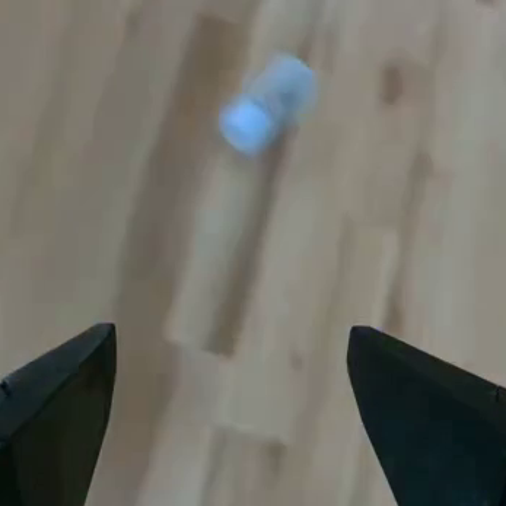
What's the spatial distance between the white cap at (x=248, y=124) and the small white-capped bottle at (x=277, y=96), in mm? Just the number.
27
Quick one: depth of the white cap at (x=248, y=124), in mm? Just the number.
295
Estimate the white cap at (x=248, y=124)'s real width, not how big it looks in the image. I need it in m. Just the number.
0.035
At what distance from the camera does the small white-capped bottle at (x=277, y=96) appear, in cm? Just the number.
30.0
